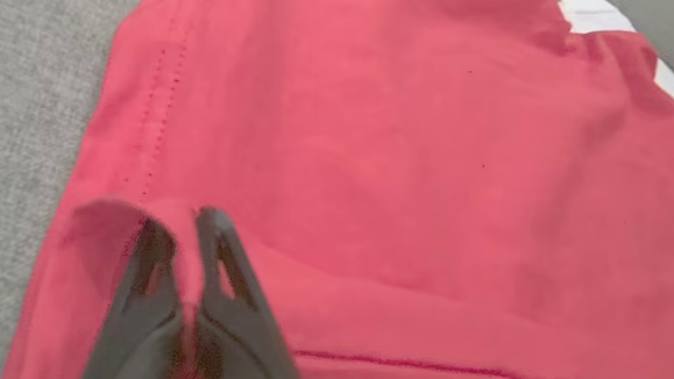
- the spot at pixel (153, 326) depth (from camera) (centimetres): 7.3
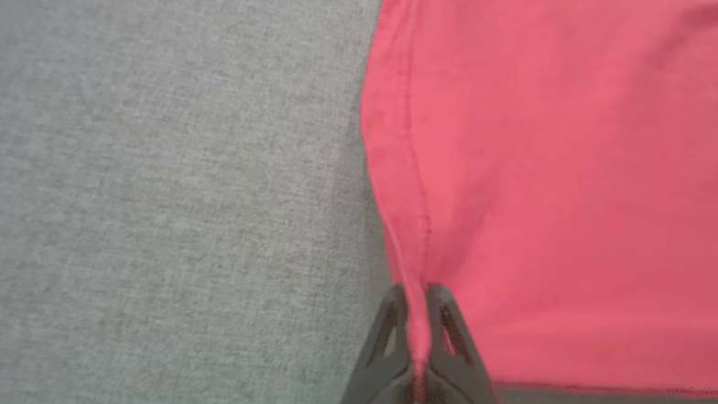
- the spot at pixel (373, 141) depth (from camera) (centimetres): 15.5
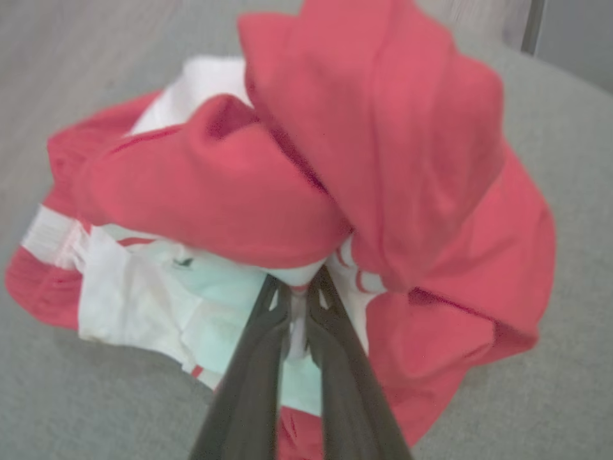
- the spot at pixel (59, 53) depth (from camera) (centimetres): 62.3
